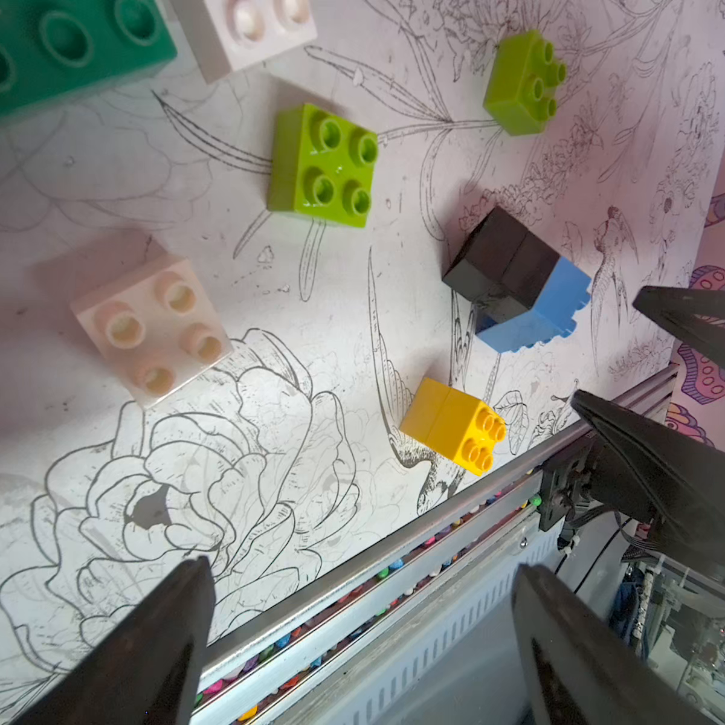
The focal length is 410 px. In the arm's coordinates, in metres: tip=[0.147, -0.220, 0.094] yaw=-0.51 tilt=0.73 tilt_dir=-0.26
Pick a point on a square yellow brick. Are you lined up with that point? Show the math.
Square yellow brick: at (452, 421)
Going straight down, the gripper lands at: (220, 441)
Error right in the image ≈ 0.105 m
Error up in the image ≈ -0.014 m, after correcting for the viewing angle (in raw pixels, the point is above the landing spot)
Image right, in the arm's axes = (cos(yaw), sin(yaw)) = (cos(-0.51), sin(-0.51)) = (0.873, -0.488)
Image up, in the arm's axes = (-sin(yaw), cos(yaw)) = (0.488, 0.873)
Move = error right × image right + error up × image up = 0.105 × (0.873, -0.488) + (-0.014) × (0.488, 0.873) = (0.085, -0.063) m
New position = tip + move = (0.147, -0.220) + (0.085, -0.063) = (0.232, -0.283) m
Distance to move = √(0.085² + (-0.063)²) = 0.106 m
Lined up (within 0.02 m)? 0.106 ≥ 0.02, so no
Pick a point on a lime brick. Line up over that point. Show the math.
Lime brick: at (322, 149)
Going straight down, the gripper lands at: (220, 441)
Error right in the image ≈ 0.035 m
Error up in the image ≈ 0.097 m
Image right, in the arm's axes = (cos(yaw), sin(yaw)) = (cos(-0.51), sin(-0.51)) = (0.873, -0.488)
Image up, in the arm's axes = (-sin(yaw), cos(yaw)) = (0.488, 0.873)
Move = error right × image right + error up × image up = 0.035 × (0.873, -0.488) + 0.097 × (0.488, 0.873) = (0.078, 0.068) m
New position = tip + move = (0.147, -0.220) + (0.078, 0.068) = (0.225, -0.152) m
Distance to move = √(0.078² + 0.068²) = 0.103 m
Already lined up (within 0.02 m)? 0.103 ≥ 0.02, so no
